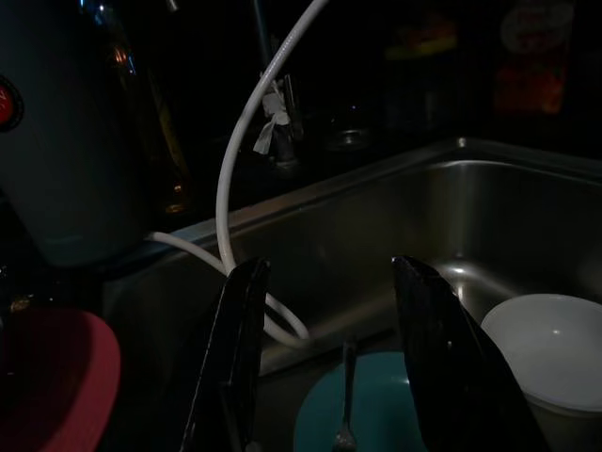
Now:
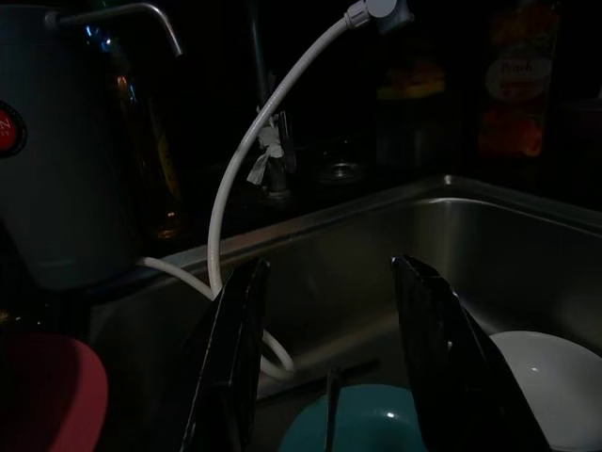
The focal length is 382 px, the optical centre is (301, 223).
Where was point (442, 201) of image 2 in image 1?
[457, 163]
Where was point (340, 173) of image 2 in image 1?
[348, 140]
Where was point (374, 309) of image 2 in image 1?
[389, 277]
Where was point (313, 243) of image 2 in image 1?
[324, 212]
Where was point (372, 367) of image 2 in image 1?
[388, 335]
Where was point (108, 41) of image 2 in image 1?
[101, 9]
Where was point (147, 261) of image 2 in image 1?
[156, 236]
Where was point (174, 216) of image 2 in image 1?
[181, 189]
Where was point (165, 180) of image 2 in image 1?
[169, 153]
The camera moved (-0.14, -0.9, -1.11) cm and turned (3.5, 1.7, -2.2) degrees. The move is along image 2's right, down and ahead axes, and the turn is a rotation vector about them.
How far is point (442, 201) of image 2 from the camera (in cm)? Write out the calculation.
In image 1: (457, 163)
Lens distortion: small
Without the rotation = (457, 163) rotated by (-3.5, -1.7, 2.2) degrees = (445, 193)
Parallax in y = 193 - 201 = -8 px, too small to triangulate
Estimated depth ~ 55.8 cm
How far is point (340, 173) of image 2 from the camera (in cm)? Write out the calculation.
In image 1: (348, 140)
Lens distortion: small
Without the rotation = (348, 140) rotated by (-3.5, -1.7, 2.2) degrees = (339, 166)
Parallax in y = 166 - 173 = -7 px, too small to triangulate
Estimated depth ~ 57.9 cm
